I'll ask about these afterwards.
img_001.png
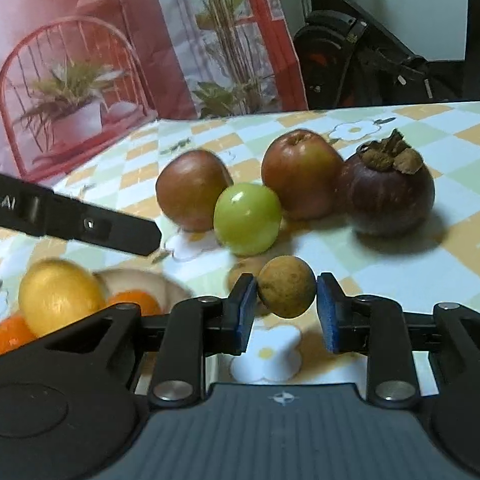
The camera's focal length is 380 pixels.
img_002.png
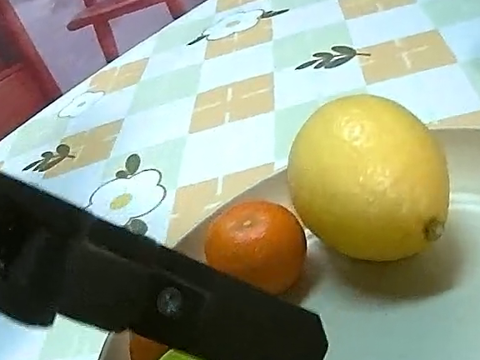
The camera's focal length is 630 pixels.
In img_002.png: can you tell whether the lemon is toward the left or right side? right
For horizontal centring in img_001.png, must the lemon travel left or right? right
